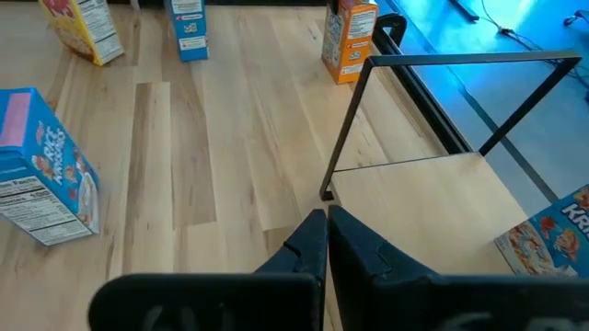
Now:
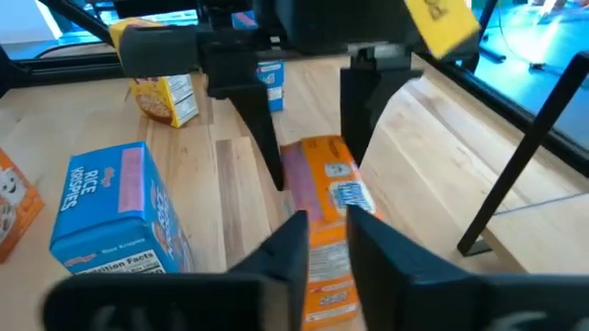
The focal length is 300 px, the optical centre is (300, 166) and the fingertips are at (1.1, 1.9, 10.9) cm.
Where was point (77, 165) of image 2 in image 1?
out of view
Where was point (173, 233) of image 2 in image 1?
[67, 164]
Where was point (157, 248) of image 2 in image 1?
[39, 175]
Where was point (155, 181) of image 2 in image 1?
[46, 122]
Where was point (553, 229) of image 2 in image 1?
[381, 185]
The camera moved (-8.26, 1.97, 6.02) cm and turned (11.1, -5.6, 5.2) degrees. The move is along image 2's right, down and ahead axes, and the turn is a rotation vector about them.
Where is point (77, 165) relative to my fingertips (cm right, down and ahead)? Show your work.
Same point in image 1: out of view, so can't triangulate
Estimated depth: about 17.0 cm
Right of the camera: about -12.8 cm
Down from the camera: about -0.1 cm
Offset = (right, down, depth) - fingertips = (-12.8, -0.1, 17.0) - (1.1, 1.9, 10.9) = (-13.9, -2.0, 6.1) cm
Between the fingers? no
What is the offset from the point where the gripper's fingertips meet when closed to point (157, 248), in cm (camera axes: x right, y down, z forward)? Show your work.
Same point in image 1: (39, 175)
Lens distortion: small
Corrected for the turn = (39, 175) rotated by (-11.1, 5.6, -5.2) degrees = (84, 253)
Disparity in x = 84 - 157 = -73 px
Pixels from centre = 84 - 300 = -216 px
Depth = (focal length * move right - pixels from centre * move ahead) / disparity = (300 * (-8.26) - (-216) * 6.02) / (-73) = (-2478 - (-1300.32)) / (-73) = -1177.68 / (-73) = 16.1 cm
Right of the camera = (x - centre x) * depth / focal length = (157 - 300) * 16.1 / 300 = -7.7 cm
Down from the camera = (y - centre y) * depth / focal length = (248 - 166) * 16.1 / 300 = 4.4 cm
Offset = (right, down, depth) - fingertips = (-7.7, 4.4, 16.1) - (1.1, 1.9, 10.9) = (-8.8, 2.5, 5.2) cm
Between the fingers? no
